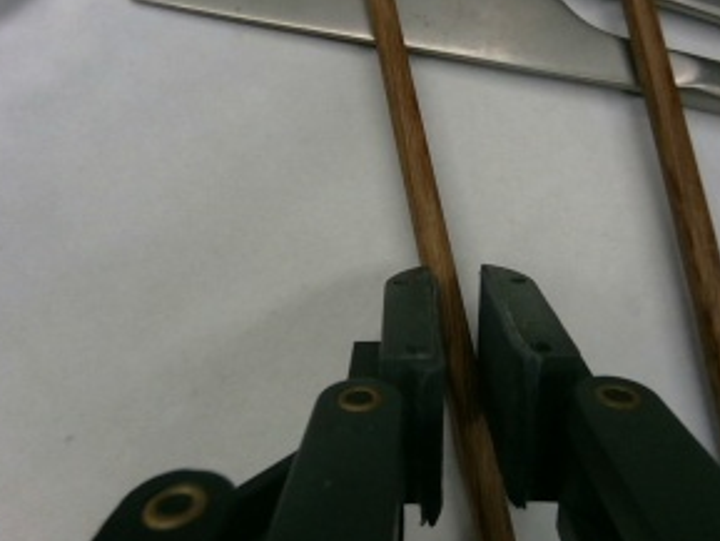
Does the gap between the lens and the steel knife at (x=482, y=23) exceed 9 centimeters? yes
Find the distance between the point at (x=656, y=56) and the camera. 11.4 centimeters
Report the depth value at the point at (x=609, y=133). 12.0 centimeters
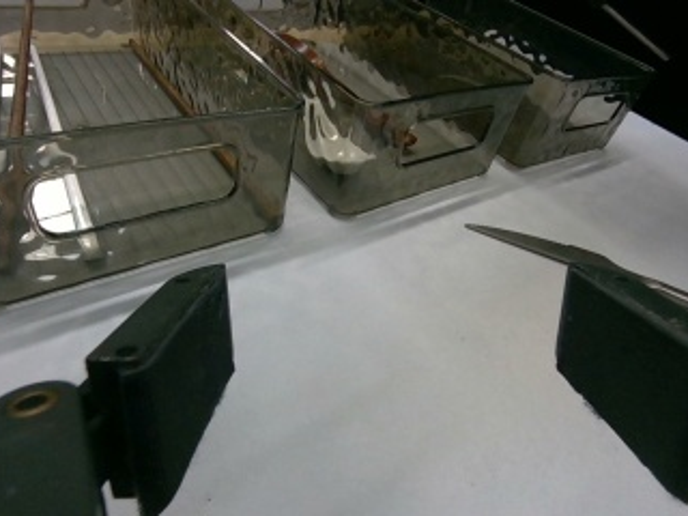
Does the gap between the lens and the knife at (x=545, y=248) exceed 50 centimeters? no
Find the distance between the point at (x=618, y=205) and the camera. 36.9 centimeters
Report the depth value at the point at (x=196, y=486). 16.2 centimeters
